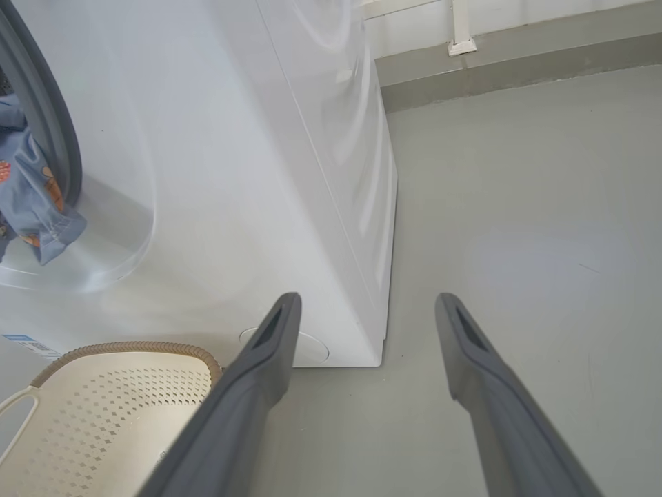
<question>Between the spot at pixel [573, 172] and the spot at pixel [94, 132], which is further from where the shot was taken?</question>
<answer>spot at pixel [573, 172]</answer>
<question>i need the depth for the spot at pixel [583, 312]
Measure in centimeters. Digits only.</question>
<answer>38.6</answer>
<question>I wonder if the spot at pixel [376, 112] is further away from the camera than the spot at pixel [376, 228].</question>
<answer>Yes.</answer>
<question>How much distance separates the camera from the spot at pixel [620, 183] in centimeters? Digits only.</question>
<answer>49.3</answer>
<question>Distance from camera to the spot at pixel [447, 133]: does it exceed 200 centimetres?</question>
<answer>No.</answer>
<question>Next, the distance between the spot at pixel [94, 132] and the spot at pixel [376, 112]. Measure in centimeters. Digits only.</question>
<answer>37.8</answer>
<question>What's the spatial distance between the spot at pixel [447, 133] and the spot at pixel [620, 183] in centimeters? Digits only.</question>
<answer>35.0</answer>
